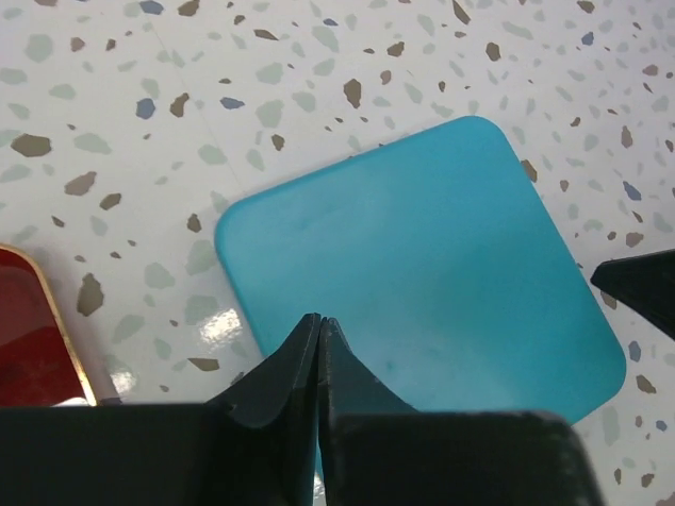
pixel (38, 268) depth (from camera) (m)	0.224
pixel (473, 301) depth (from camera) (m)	0.221
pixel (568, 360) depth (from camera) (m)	0.228
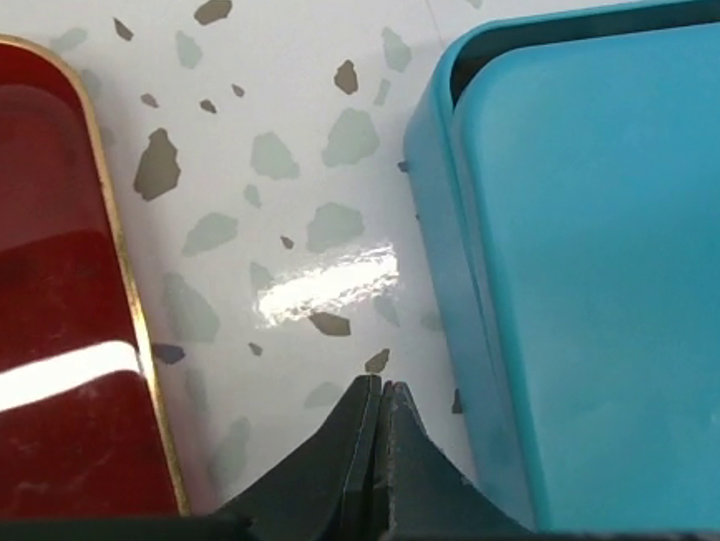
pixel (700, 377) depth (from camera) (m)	0.166
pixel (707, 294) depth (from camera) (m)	0.167
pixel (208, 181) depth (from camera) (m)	0.229
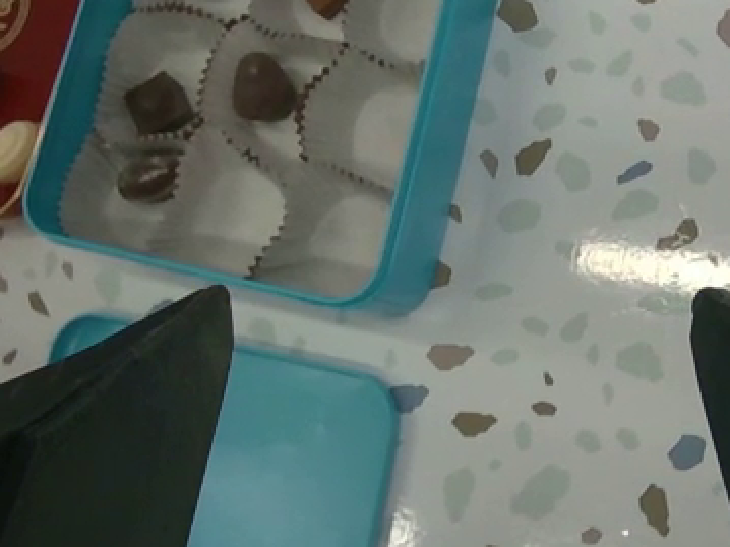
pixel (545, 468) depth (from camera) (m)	0.333
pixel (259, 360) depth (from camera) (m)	0.390
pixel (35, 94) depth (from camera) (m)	0.465
